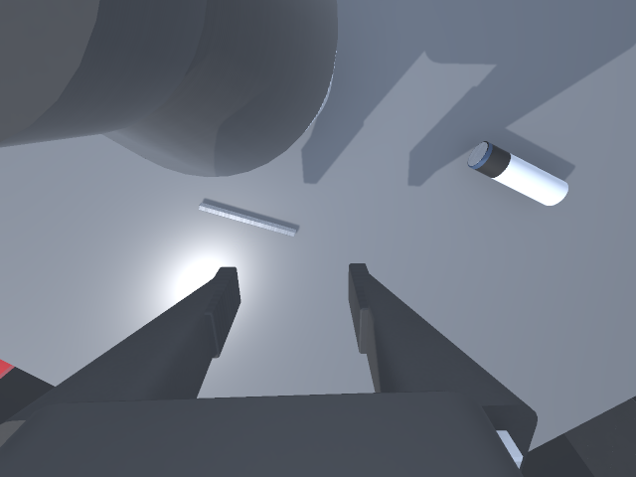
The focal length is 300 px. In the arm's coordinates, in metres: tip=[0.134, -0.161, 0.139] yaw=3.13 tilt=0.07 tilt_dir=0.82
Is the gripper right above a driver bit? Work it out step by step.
Driver bit: at (246, 220)
Where the gripper would land: (303, 234)
Offset right in the picture: about -0.032 m
Offset up in the picture: about 0.012 m
Picture right, in the arm's axes = (cos(yaw), sin(yaw)) = (cos(3.13), sin(3.13)) = (-1.000, 0.012)
Picture up, in the arm's axes = (-sin(yaw), cos(yaw)) = (-0.012, -1.000)
Move = offset right * picture right + offset up * picture up = -0.032 * (-1.000, 0.012) + 0.012 * (-0.012, -1.000) = (0.032, -0.012) m
Goal = tip + move = (0.134, -0.161) + (0.032, -0.012) = (0.166, -0.173) m
Length of the move = sqrt(0.032^2 + (-0.012)^2) = 0.034 m
Lined up (within 0.02 m)? 0.034 >= 0.02, so no
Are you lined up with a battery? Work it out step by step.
Battery: at (517, 174)
Where the gripper would land: (303, 234)
Offset right in the picture: about 0.110 m
Offset up in the picture: about 0.038 m
Picture right, in the arm's axes = (cos(yaw), sin(yaw)) = (cos(3.13), sin(3.13)) = (-1.000, 0.012)
Picture up, in the arm's axes = (-sin(yaw), cos(yaw)) = (-0.012, -1.000)
Move = offset right * picture right + offset up * picture up = 0.110 * (-1.000, 0.012) + 0.038 * (-0.012, -1.000) = (-0.110, -0.037) m
Goal = tip + move = (0.134, -0.161) + (-0.110, -0.037) = (0.024, -0.198) m
Length of the move = sqrt((-0.110)^2 + (-0.037)^2) = 0.116 m
Lined up (within 0.02 m)? 0.116 >= 0.02, so no
